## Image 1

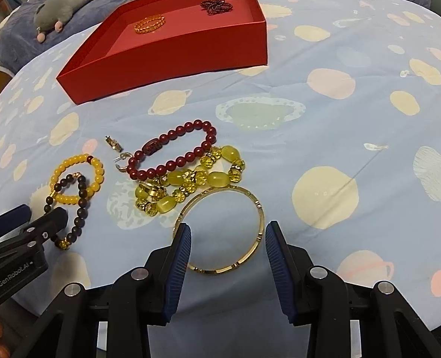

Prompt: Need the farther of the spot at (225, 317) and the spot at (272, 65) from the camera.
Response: The spot at (272, 65).

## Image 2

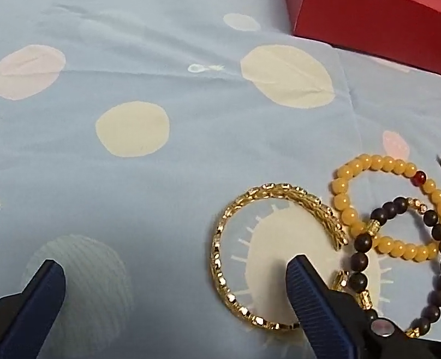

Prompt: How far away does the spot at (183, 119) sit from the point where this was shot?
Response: 0.156 meters.

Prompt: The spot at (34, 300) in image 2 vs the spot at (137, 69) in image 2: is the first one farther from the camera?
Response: No.

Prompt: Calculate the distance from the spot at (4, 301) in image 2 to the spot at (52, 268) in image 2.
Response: 0.024 meters.

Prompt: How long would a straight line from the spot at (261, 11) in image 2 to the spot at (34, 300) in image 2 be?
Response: 0.211 meters.

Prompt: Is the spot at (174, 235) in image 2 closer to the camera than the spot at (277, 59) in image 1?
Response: Yes.

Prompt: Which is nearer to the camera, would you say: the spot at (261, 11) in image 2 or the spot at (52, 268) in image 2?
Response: The spot at (52, 268) in image 2.

